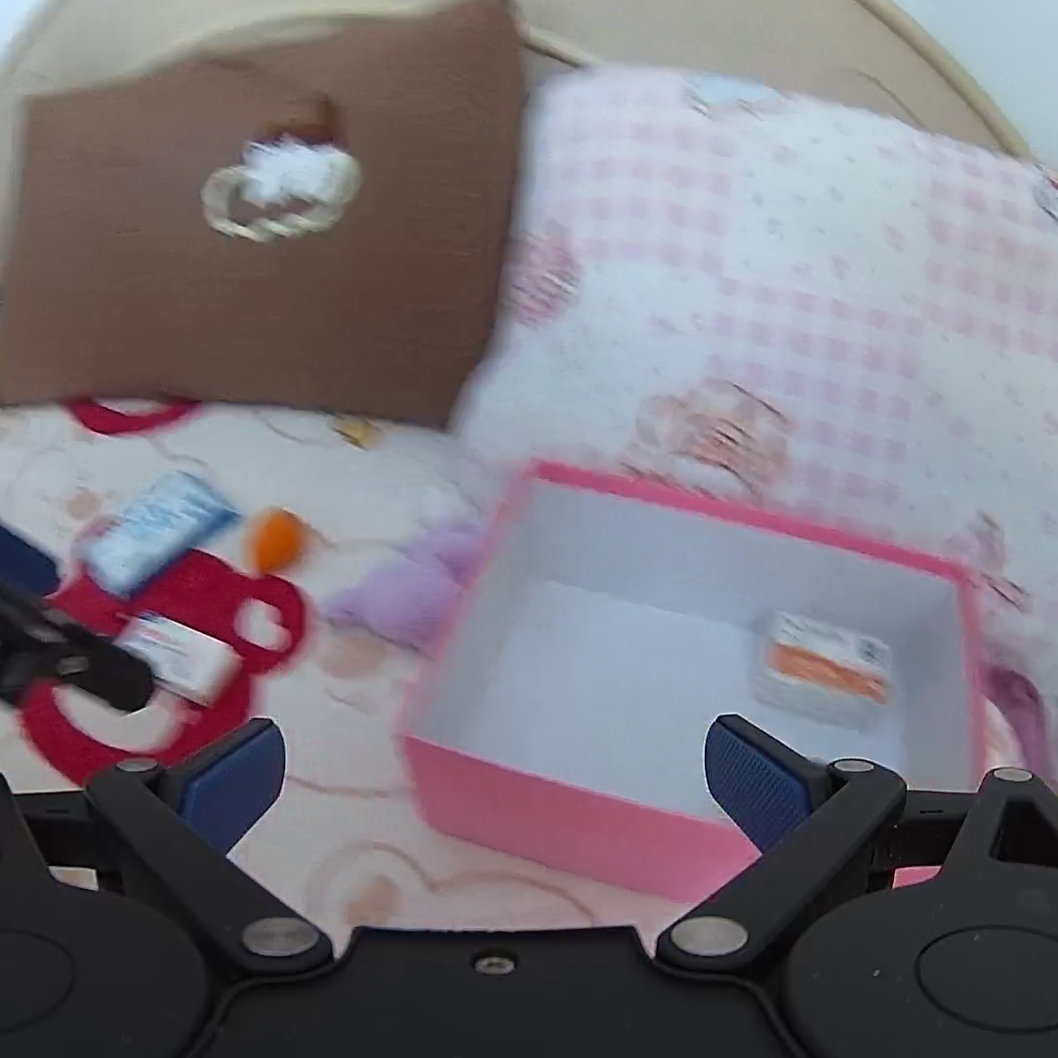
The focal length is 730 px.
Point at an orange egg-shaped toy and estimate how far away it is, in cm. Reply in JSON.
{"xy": [273, 541], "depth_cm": 52.2}
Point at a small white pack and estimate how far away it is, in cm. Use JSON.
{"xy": [182, 654], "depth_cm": 46.2}
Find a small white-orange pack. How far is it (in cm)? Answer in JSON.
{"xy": [826, 662], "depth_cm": 42.5}
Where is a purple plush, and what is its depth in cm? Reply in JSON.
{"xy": [406, 586], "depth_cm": 48.0}
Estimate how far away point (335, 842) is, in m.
0.39
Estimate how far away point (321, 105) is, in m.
0.50
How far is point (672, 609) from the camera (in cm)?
49.7
